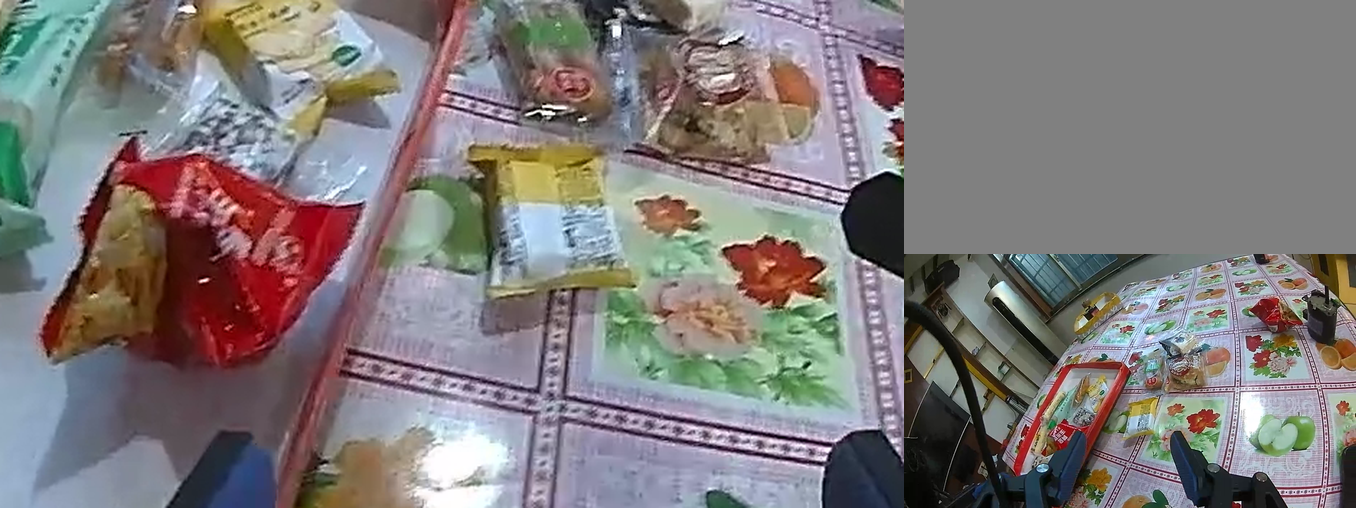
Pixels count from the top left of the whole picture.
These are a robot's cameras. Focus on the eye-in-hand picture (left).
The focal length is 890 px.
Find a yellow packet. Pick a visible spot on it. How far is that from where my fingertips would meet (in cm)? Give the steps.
Where the fingertips would meet: at (544, 451), depth ≈ 13.1 cm
Yellow packet: at (550, 219), depth ≈ 28.5 cm
Forward = object depth − fingertip depth = 28.5 − 13.1 = 15.4 cm
Right of the fingertips ≈ 0.2 cm
Down from the fingertips ≈ -3.5 cm
Straight-line distance = √(forward² + right² + down²) = √(15.4² + 0.2² + (-3.5)²) = 15.8 cm
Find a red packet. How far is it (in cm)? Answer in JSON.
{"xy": [202, 262], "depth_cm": 19.4}
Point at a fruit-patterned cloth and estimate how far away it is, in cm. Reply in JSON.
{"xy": [698, 362], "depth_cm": 27.9}
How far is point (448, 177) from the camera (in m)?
0.305
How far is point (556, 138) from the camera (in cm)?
32.9
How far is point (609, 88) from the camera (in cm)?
33.1
